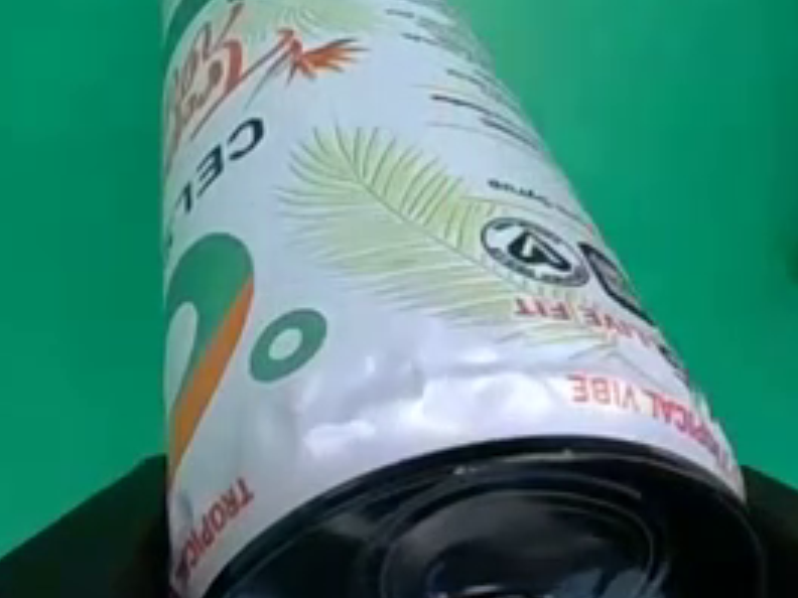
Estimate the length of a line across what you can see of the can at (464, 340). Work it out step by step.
True size: about 4.9 cm
Opposite edges: (167, 345), (662, 337)
Apparent size = sqrt((662 - 167)^2 + (345 - 337)^2) = 495 px
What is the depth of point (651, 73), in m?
0.28
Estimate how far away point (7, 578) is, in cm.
7.5
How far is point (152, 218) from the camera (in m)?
0.26
